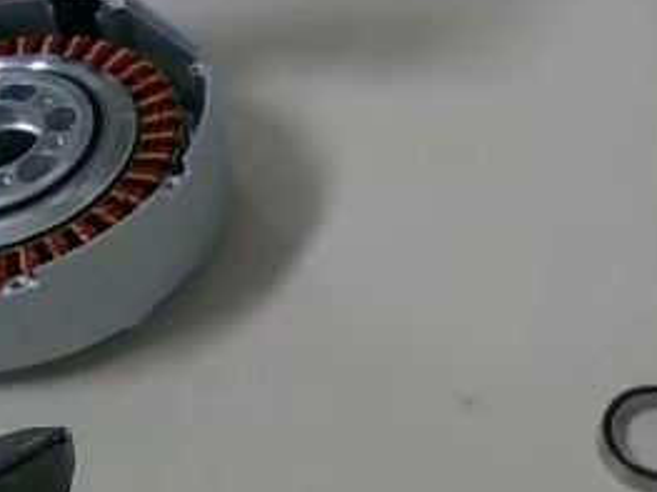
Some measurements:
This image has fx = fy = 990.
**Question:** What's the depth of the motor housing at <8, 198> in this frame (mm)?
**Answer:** 196 millimetres.

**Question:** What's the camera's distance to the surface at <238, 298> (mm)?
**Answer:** 203 millimetres.

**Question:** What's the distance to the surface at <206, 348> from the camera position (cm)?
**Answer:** 19.5 centimetres.

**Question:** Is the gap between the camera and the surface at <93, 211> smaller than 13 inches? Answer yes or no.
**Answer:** Yes.

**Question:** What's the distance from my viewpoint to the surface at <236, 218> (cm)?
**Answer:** 21.9 centimetres.

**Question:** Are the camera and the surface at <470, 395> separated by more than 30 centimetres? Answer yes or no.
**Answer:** No.

